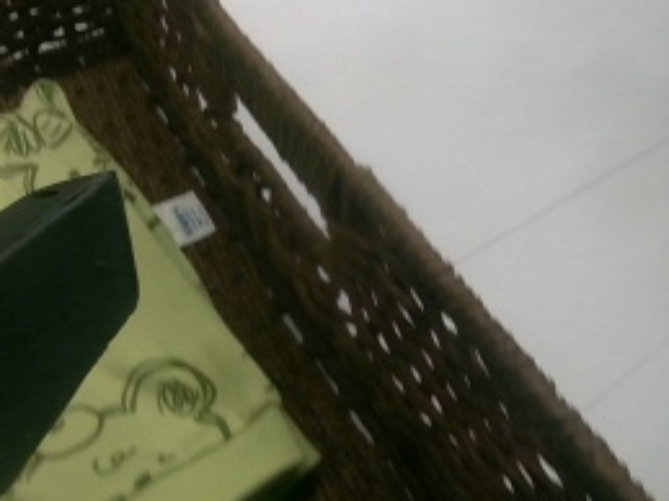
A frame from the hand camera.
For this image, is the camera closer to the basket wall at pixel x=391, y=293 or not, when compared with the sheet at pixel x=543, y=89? Yes
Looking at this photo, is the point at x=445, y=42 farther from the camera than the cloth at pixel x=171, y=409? Yes
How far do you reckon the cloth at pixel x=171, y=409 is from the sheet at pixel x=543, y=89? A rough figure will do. 0.30 m
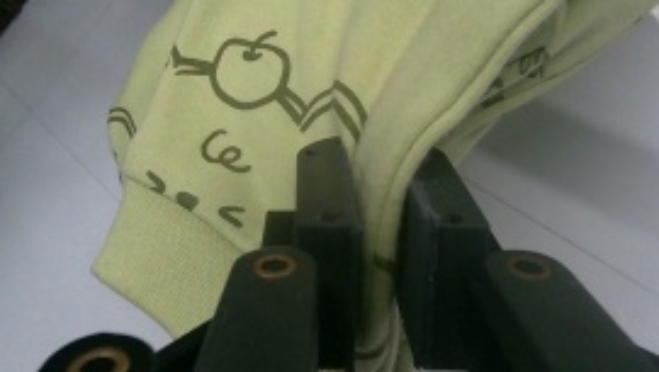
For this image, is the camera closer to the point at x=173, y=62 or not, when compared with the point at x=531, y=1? No
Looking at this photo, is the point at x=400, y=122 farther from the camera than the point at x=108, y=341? Yes
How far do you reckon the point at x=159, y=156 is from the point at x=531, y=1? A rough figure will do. 0.08 m
